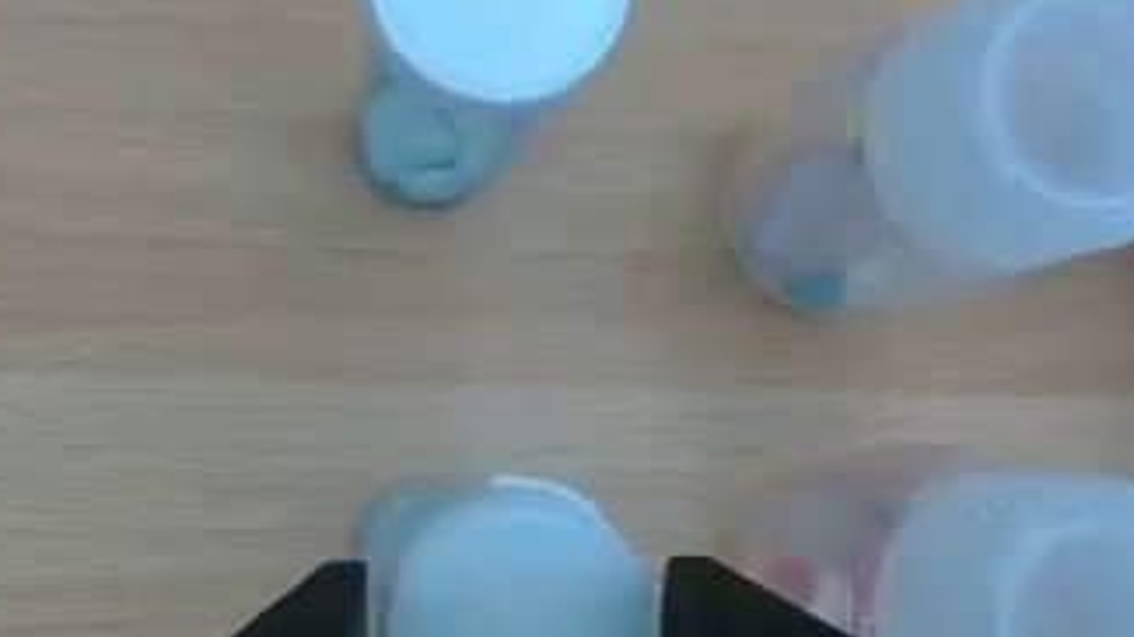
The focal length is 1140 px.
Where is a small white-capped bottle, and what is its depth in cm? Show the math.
Pixel: (985, 155)
Endpoints: (934, 15), (1007, 275)
Size in the image = √((1007 - 934)² + (275 - 15)²) = 270 px
Physical size ≈ 3.0 cm
Depth = focal length × physical size / size in the image = 1140 × 3.0 / 270 = 12.7 cm
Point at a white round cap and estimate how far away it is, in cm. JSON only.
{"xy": [1055, 600], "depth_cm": 11.4}
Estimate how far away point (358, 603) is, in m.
0.095
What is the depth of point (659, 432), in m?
0.171
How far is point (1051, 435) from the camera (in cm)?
17.8
